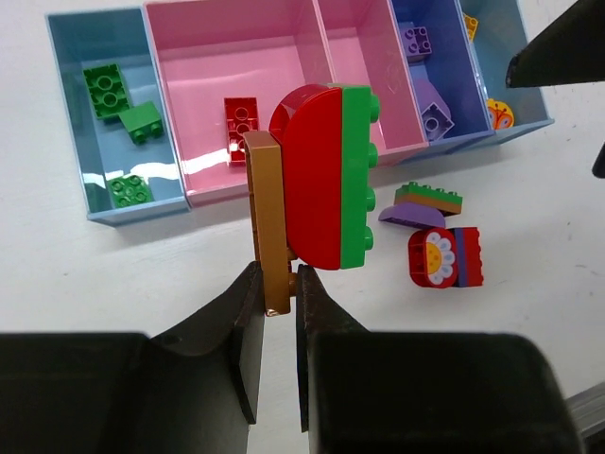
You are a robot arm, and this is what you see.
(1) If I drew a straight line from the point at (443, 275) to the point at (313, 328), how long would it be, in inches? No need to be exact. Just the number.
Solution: 13
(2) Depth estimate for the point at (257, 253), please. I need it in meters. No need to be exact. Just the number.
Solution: 0.14
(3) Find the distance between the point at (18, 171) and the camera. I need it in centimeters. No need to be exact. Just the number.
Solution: 34
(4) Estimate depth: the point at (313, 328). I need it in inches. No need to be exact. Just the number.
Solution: 3
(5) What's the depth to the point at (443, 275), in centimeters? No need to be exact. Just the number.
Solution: 38
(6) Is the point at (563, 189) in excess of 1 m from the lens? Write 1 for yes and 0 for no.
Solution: 0
